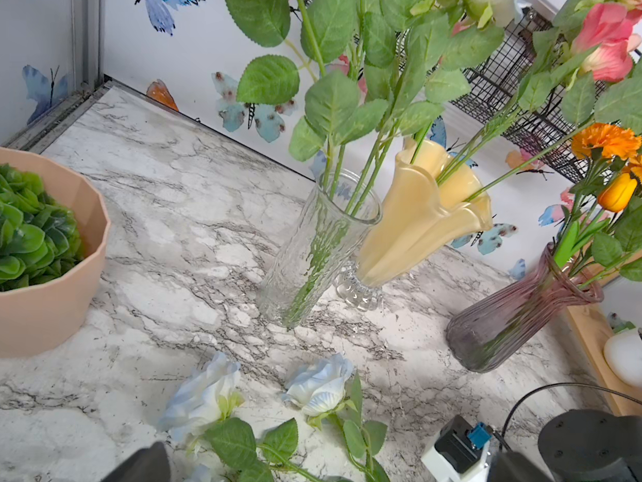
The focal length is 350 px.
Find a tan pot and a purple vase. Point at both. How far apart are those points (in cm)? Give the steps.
Tan pot: pixel (18, 322), depth ≈ 26.2 cm
Purple vase: pixel (499, 322), depth ≈ 51.1 cm
Difference in the image plane ≈ 48.9 cm
Depth difference = 51.1 − 26.2 = 24.9 cm
Distance = √(difference in the image plane² + depth difference²) = √(48.9² + 24.9²) = 54.9 cm
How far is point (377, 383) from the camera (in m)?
0.478
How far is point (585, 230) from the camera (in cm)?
47.4
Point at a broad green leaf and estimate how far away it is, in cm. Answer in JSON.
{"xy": [637, 271], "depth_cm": 46.8}
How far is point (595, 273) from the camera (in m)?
0.515
